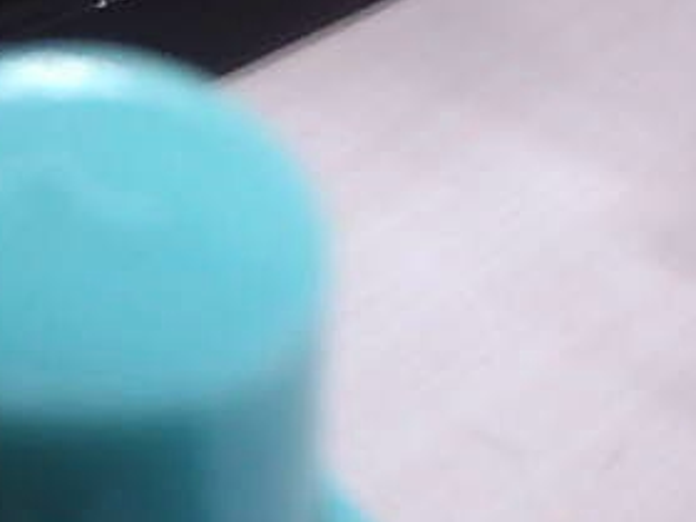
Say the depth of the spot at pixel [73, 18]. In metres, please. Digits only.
0.222
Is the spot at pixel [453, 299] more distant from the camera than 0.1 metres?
yes
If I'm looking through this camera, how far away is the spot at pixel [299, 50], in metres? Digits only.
0.272
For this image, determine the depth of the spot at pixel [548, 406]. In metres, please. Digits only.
0.190
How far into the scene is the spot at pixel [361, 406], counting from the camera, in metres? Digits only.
0.184
